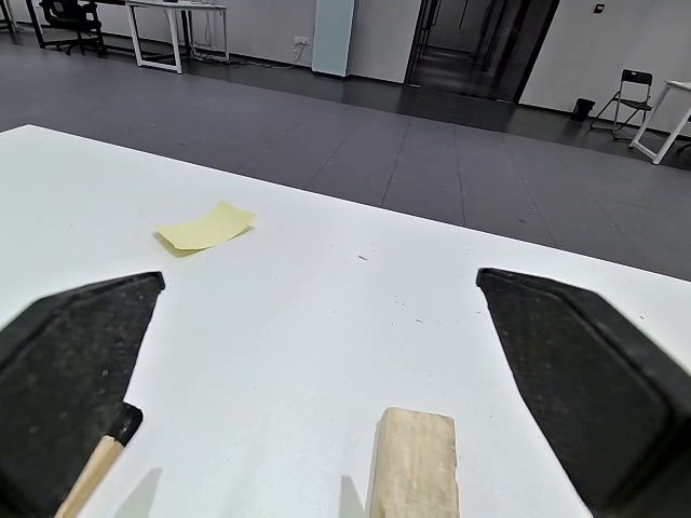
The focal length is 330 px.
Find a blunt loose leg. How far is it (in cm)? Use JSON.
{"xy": [414, 459], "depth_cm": 16.6}
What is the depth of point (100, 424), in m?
0.071
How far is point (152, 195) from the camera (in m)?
0.384
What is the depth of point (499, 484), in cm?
17.6
